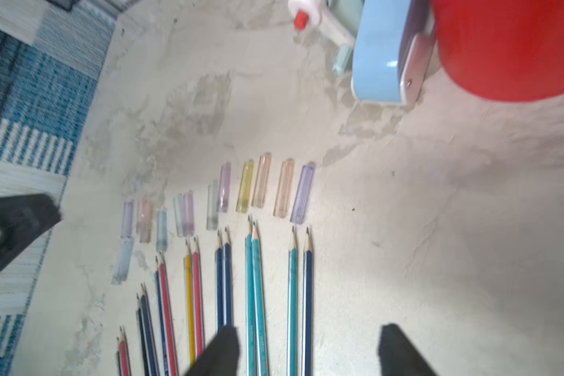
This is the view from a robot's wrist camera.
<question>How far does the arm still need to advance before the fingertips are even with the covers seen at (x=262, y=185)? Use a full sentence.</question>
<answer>To be level with the covers, the gripper must still advance 0.176 metres.</answer>
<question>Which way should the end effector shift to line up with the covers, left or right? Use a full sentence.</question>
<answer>Compared with the jaws, the covers are off to the left.</answer>
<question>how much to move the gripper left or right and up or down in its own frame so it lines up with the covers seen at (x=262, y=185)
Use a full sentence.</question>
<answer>The in-plane displacement from the gripper axis to the covers seen at (x=262, y=185) amounts to 0.048 metres left and 0.026 metres down.</answer>
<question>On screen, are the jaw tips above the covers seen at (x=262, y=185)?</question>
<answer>No.</answer>
